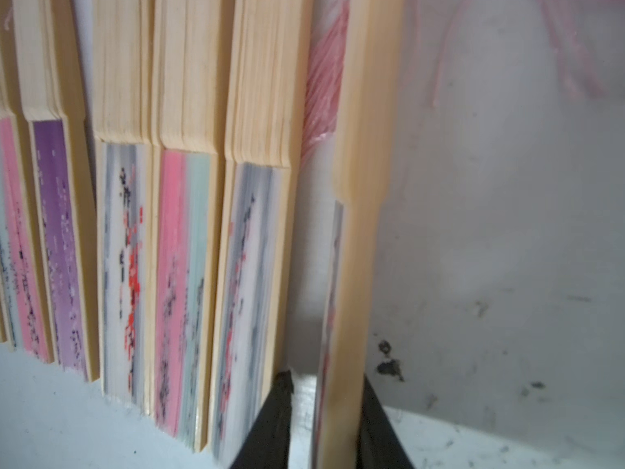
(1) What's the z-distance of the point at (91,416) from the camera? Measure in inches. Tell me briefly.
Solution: The point at (91,416) appears at a camera distance of 5.8 inches.
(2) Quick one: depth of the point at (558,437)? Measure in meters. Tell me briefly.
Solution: The point at (558,437) has a depth from the camera of 0.077 meters.
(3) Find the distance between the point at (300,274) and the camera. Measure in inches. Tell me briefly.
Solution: The point at (300,274) has a depth from the camera of 3.7 inches.
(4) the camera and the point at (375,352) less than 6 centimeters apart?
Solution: no
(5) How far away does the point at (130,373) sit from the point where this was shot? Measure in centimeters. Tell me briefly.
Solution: Looking through the camera, the point at (130,373) is about 11.8 centimeters away.
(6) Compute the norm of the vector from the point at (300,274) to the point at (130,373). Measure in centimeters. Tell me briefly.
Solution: The point at (300,274) and the point at (130,373) sit about 8.6 centimeters from each other.
